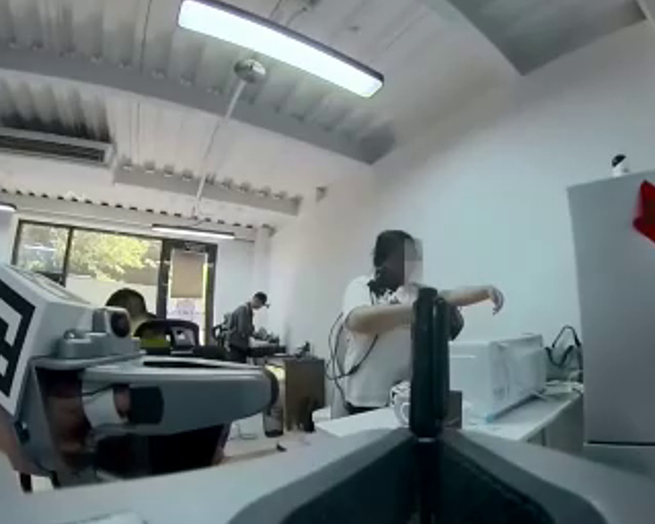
**I'd like the distance from the camera to the surface at column 372, row 200. I need it in meters.**
Roughly 3.00 metres from the viewpoint.

**Which of the surface at column 481, row 280 or the surface at column 175, row 348 is the shorter distance from the camera?**
Closer: the surface at column 175, row 348

**What's the depth of the surface at column 633, row 183 in this frame, in meters?**
About 0.62 metres from the camera.

**What's the depth to the surface at column 623, row 60, in meters?**
That's 1.02 metres.

**What's the camera depth reading for the surface at column 306, row 274, in meters?**
4.09 metres or so.

